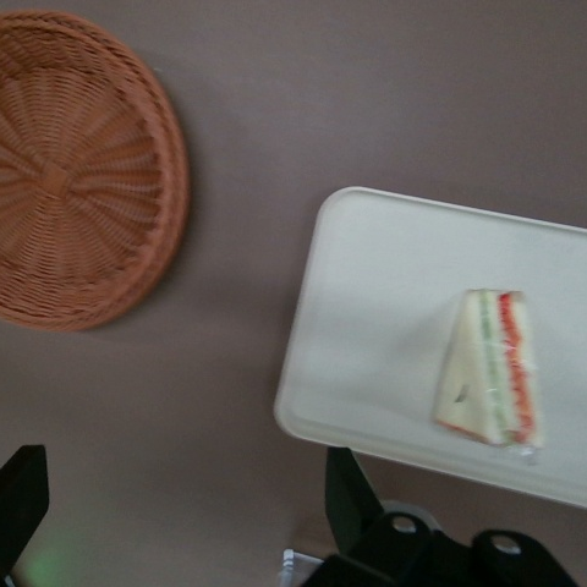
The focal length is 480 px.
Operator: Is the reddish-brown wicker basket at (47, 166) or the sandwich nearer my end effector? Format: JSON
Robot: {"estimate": "sandwich"}
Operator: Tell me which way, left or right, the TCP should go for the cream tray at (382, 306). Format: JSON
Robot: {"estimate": "right"}
